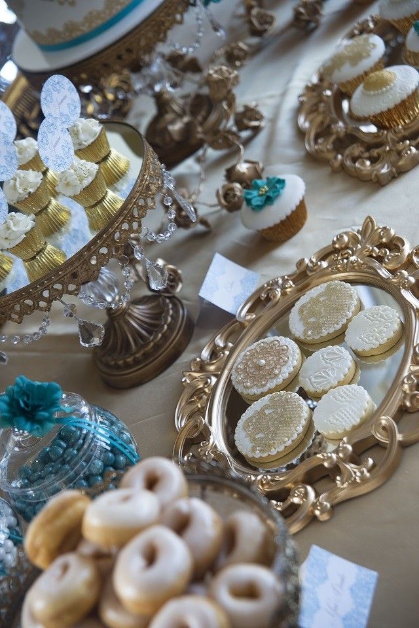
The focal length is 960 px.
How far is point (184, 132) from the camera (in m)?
1.325
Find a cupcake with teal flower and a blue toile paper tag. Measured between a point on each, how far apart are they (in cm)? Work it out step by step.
Cupcake with teal flower: pixel (275, 207), depth: about 106.5 cm
Blue toile paper tag: pixel (228, 284), depth: about 105.5 cm
Gap across the image: about 10.1 cm
Depth gap = 106.5 - 105.5 = 1.0 cm
Distance = sqrt(gap across the image^2 + depth gap^2) = sqrt(10.1^2 + 1.0^2) = 10.1 cm
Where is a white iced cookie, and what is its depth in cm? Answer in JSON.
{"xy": [272, 427], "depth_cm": 86.6}
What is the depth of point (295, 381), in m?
0.909
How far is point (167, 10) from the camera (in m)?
1.152
